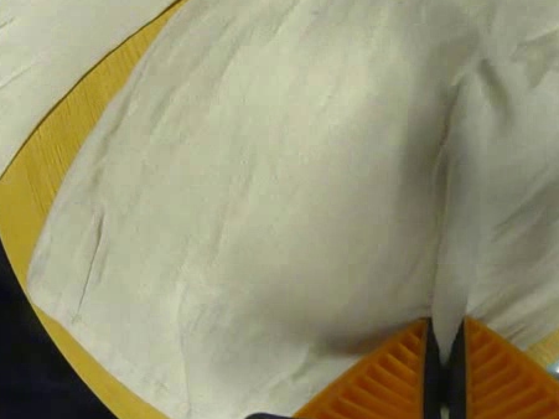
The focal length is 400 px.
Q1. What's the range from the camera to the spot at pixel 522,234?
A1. Looks like 127 mm.

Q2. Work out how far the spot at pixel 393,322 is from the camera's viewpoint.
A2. It's 147 mm away.

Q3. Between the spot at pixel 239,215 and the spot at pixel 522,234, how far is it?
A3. roughly 111 mm

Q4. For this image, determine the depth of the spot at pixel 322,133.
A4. Estimated at 150 mm.

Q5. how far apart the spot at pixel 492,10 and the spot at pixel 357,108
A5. Just about 77 mm.

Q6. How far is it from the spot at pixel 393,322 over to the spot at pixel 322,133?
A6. It's about 88 mm.

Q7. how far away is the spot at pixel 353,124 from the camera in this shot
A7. Depth: 146 mm.

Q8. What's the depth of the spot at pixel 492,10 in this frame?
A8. Looks like 128 mm.

